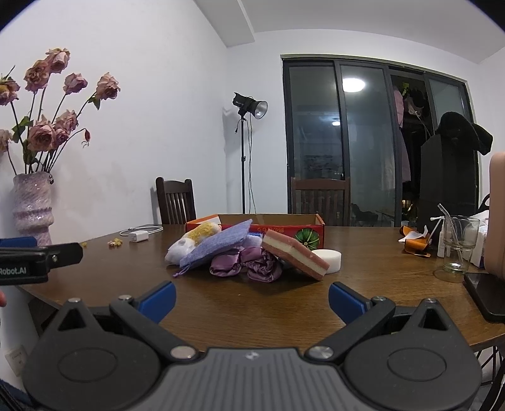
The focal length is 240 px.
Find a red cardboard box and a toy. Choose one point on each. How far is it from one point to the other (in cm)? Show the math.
Red cardboard box: pixel (305, 227), depth ~ 50.6 cm
Toy: pixel (207, 229), depth ~ 48.8 cm
Gap in the image plane ~ 21.1 cm
Depth gap = 50.6 - 48.8 = 1.8 cm
Total distance = sqrt(gap in the image plane**2 + depth gap**2) = sqrt(21.1**2 + 1.8**2) = 21.2 cm
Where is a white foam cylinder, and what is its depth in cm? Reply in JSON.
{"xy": [332, 257], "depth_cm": 40.0}
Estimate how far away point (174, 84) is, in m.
1.210
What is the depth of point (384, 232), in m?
0.739
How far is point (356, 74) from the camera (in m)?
1.922
